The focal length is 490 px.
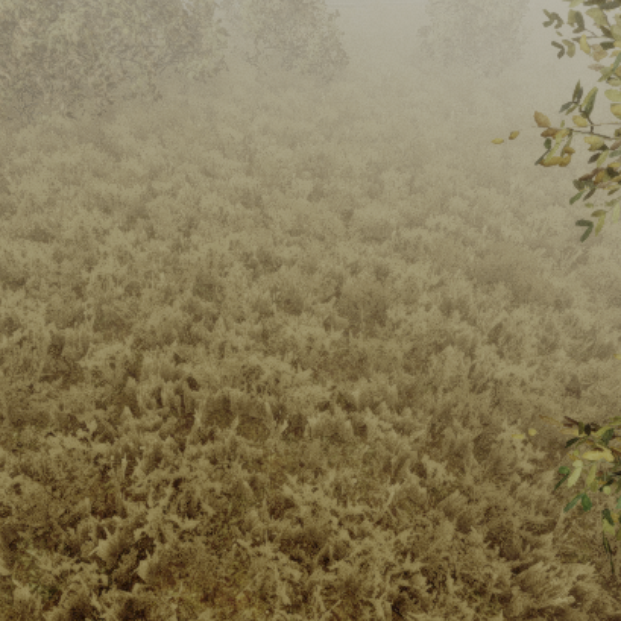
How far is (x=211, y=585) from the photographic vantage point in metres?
3.73

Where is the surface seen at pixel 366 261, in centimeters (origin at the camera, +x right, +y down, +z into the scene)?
(75, -68, 681)

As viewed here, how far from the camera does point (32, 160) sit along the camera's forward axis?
25.4 feet

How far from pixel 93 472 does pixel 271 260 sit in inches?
149

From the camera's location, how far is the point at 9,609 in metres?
3.37

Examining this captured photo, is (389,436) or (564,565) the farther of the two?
(389,436)

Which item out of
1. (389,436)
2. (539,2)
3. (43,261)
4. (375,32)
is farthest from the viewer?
(539,2)

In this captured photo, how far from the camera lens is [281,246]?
6.73m

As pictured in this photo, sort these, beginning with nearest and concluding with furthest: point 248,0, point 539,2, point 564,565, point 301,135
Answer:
point 564,565
point 301,135
point 248,0
point 539,2

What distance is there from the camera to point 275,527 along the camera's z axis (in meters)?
3.95

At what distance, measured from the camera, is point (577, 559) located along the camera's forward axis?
4386 mm

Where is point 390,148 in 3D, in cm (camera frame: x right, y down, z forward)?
(147, -305, 918)

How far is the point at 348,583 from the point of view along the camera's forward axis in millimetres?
3799

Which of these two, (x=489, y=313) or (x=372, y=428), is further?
(x=489, y=313)

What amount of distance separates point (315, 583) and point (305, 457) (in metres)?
1.10

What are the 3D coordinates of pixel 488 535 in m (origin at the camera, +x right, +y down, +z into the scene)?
(1.50, 1.92, 4.35)

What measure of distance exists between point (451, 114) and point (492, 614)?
10.8 meters

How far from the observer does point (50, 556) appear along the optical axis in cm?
347

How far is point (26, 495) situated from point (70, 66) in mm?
9123

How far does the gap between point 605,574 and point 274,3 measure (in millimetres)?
12763

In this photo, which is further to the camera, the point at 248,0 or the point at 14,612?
the point at 248,0

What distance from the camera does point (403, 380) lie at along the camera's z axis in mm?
5248

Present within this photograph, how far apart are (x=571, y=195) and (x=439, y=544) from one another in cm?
742
